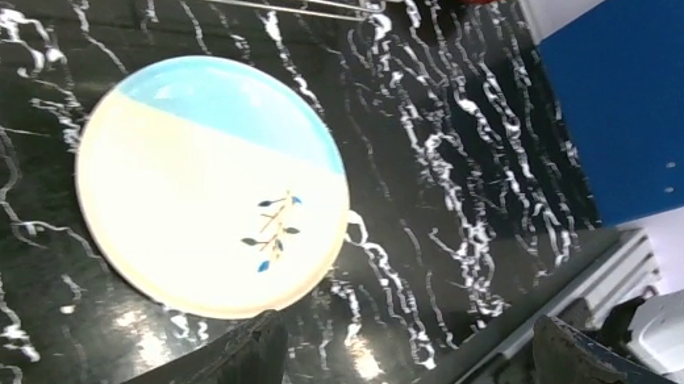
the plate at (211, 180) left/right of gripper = left
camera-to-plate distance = 0.400 m
